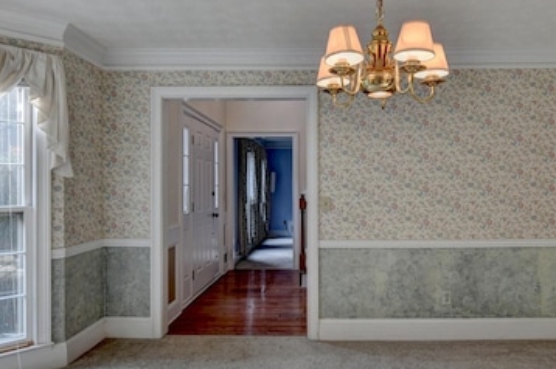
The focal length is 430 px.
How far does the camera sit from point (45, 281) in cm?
317

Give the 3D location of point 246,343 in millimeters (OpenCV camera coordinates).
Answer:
(-268, 1366, 3710)

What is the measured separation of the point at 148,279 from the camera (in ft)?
12.6

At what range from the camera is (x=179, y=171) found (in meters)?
4.66

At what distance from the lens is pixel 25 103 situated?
311 centimetres

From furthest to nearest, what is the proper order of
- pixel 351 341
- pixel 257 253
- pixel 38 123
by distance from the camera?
pixel 257 253 > pixel 351 341 > pixel 38 123

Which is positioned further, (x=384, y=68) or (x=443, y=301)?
(x=443, y=301)

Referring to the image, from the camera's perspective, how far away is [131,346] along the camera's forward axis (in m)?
3.65

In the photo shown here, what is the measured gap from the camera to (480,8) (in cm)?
284

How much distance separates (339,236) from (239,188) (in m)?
4.31

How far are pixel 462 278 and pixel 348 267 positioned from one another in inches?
38.9

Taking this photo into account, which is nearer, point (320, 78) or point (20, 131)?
point (320, 78)

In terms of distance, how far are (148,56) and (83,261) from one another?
5.96 feet

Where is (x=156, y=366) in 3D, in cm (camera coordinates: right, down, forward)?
(-91, 136, 325)

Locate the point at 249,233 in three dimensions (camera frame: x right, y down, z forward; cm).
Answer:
(-56, 97, 859)

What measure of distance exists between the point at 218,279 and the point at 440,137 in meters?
3.84

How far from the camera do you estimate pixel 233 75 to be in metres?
3.80

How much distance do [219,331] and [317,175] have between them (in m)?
1.73

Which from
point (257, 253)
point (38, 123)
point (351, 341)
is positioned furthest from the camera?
point (257, 253)

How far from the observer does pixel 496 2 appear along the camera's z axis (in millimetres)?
2747

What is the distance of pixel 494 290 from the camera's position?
3.72 m

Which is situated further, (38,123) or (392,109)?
(392,109)

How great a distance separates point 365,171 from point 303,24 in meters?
1.37
